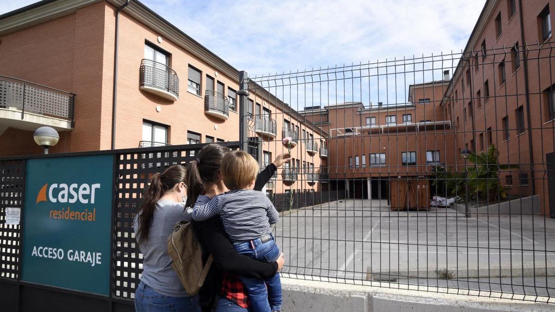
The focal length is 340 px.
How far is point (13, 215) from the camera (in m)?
4.812
